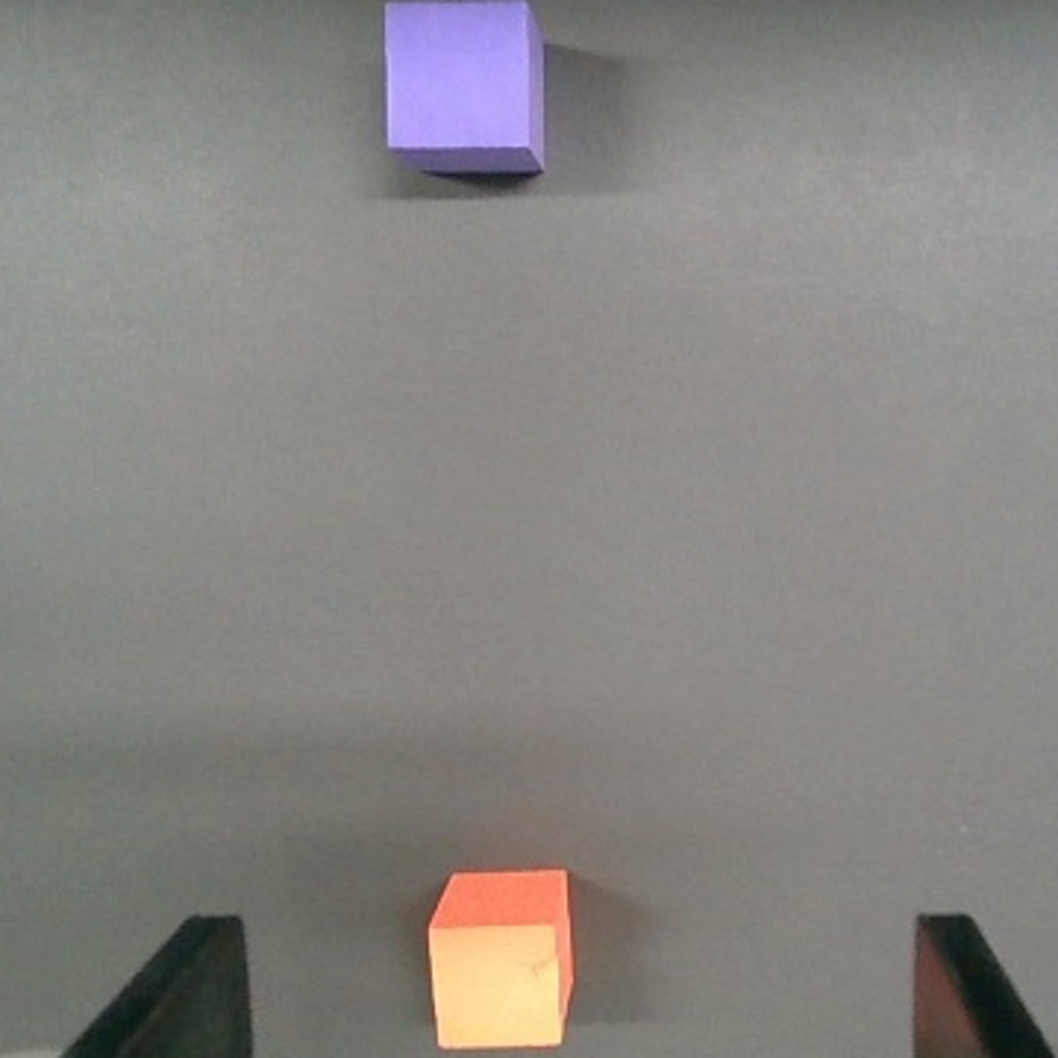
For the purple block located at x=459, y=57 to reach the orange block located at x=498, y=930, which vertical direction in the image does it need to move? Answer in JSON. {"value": "down"}
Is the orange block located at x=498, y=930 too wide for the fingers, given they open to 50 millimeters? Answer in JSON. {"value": true}
